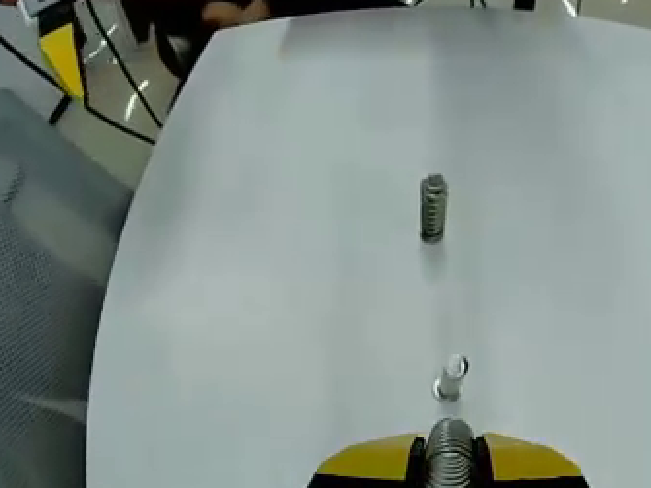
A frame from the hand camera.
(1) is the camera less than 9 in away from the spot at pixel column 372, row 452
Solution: Yes
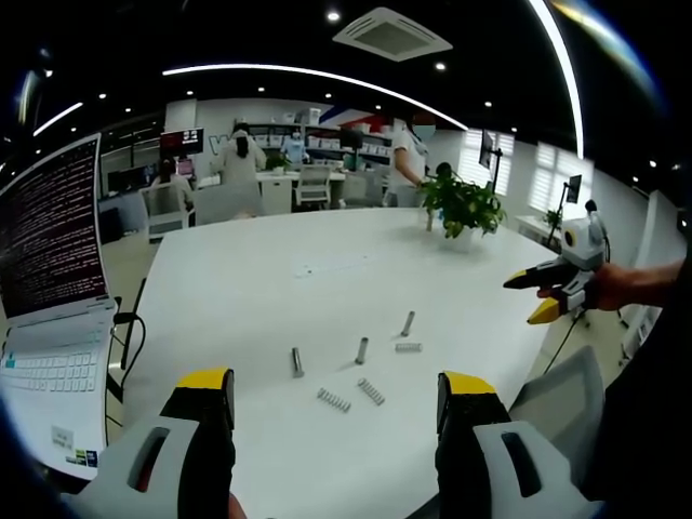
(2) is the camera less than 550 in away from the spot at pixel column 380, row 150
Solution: Yes
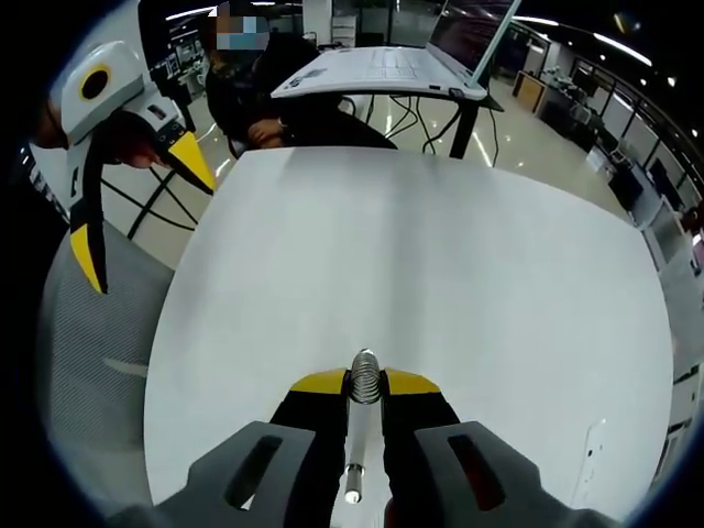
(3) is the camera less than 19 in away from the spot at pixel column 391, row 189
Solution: Yes
